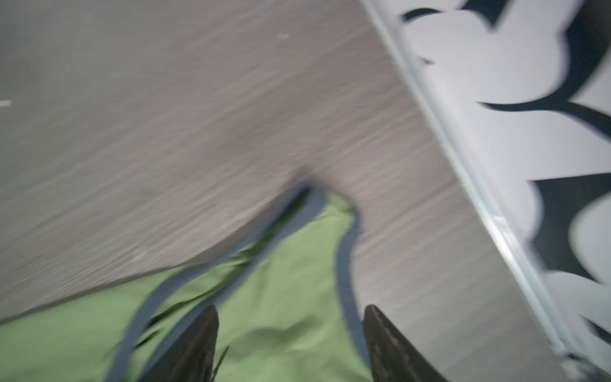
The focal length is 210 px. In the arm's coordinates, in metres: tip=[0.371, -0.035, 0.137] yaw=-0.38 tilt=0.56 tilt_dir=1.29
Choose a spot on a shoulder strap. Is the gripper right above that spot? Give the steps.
Shoulder strap: pixel (298, 251)
Going straight down, the gripper lands at: (306, 257)
Offset right in the image: about -0.008 m
Offset up in the image: about 0.006 m
Image right, in the arm's axes = (cos(yaw), sin(yaw)) = (cos(-0.38), sin(-0.38)) = (0.929, -0.371)
Image up, in the arm's axes = (-sin(yaw), cos(yaw)) = (0.371, 0.929)
Move = offset right * image right + offset up * image up = -0.008 * (0.929, -0.371) + 0.006 * (0.371, 0.929) = (-0.005, 0.009) m
Goal = tip + move = (0.371, -0.035) + (-0.005, 0.009) = (0.366, -0.026) m
Distance to move = sqrt((-0.005)^2 + 0.009^2) = 0.010 m
Lined up (within 0.02 m)? 0.010 < 0.02, so yes
